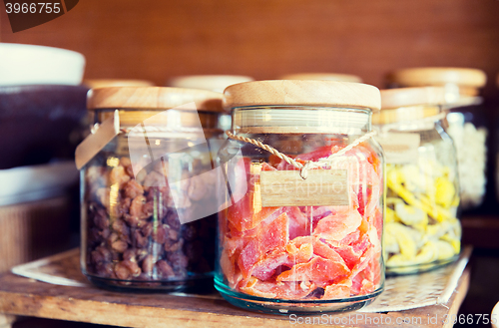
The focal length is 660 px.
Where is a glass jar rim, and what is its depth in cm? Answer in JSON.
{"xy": [299, 120], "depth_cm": 43.2}
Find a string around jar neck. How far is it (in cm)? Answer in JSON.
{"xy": [307, 163], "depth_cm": 41.6}
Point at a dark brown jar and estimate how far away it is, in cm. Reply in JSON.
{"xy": [149, 188], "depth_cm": 46.9}
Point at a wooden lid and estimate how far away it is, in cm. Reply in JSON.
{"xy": [301, 94], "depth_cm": 42.0}
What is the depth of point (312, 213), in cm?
41.8
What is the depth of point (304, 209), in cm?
41.8
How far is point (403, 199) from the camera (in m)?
0.520
